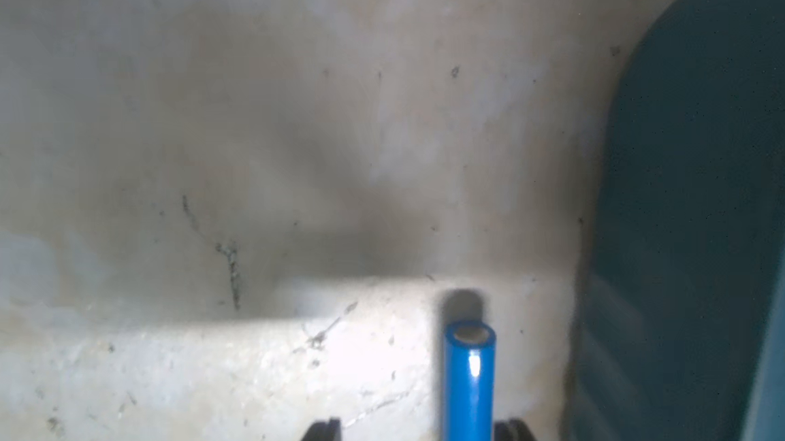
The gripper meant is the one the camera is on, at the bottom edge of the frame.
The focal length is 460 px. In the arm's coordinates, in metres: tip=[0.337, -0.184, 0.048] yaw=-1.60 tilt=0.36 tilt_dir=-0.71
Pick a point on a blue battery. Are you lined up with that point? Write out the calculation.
Blue battery: at (470, 410)
Spot straight below the gripper: (404, 353)
Offset right in the image ~ 0.015 m
Offset up in the image ~ -0.012 m
Image right, in the arm's axes = (cos(yaw), sin(yaw)) = (cos(-1.60), sin(-1.60)) = (-0.029, -1.000)
Image up, in the arm's axes = (-sin(yaw), cos(yaw)) = (1.000, -0.029)
Move = offset right * image right + offset up * image up = 0.015 * (-0.029, -1.000) + (-0.012) * (1.000, -0.029) = (-0.012, -0.015) m
Target = tip + move = (0.337, -0.184) + (-0.012, -0.015) = (0.325, -0.199) m
Length of the move = sqrt((-0.012)**2 + (-0.015)**2) = 0.019 m
Lined up (within 0.02 m)? 0.019 < 0.02, so yes
